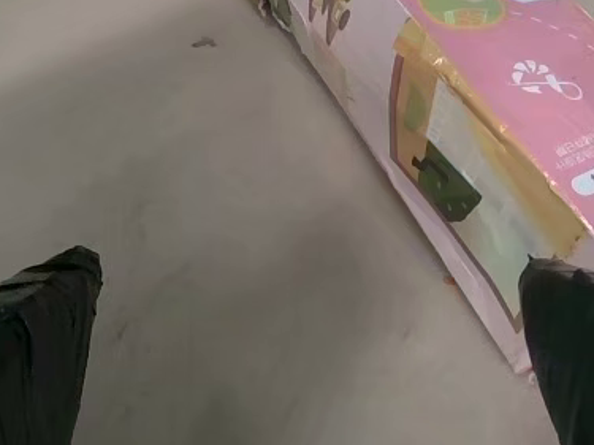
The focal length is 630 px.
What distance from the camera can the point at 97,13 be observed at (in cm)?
21.1

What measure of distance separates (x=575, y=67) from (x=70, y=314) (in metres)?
0.127

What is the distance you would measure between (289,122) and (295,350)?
0.075 meters

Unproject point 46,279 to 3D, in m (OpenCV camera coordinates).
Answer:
(-0.034, 0.008, 0.083)

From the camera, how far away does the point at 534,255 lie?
0.457 feet

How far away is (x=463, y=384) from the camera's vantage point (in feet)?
0.501

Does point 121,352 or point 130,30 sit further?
point 130,30

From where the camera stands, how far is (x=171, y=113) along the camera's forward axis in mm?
190

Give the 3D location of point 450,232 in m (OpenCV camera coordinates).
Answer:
(0.039, 0.003, 0.162)

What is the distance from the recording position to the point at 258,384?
14.5 centimetres

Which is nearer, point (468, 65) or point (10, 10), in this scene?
point (468, 65)

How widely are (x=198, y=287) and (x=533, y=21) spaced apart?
0.348 ft

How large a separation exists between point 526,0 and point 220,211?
9.6 cm

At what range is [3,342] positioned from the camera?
0.215 feet

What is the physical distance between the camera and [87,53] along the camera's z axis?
20.0 centimetres

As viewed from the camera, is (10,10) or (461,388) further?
(10,10)

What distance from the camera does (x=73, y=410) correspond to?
87mm

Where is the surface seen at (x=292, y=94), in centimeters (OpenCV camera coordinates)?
(-0.2, -4.1, 20.0)

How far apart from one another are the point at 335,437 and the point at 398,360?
0.025 metres

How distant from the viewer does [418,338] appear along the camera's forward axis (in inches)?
6.22

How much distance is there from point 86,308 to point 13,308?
0.022 meters
